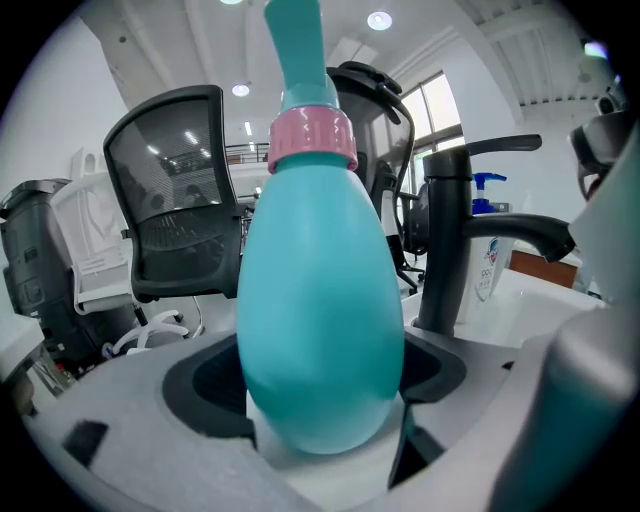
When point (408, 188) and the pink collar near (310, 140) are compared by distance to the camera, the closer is the pink collar near (310, 140).
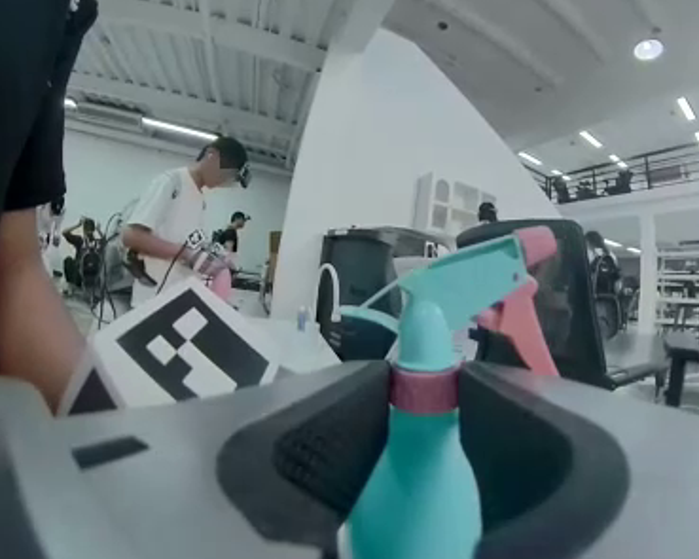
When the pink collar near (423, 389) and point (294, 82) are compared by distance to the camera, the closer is the pink collar near (423, 389).
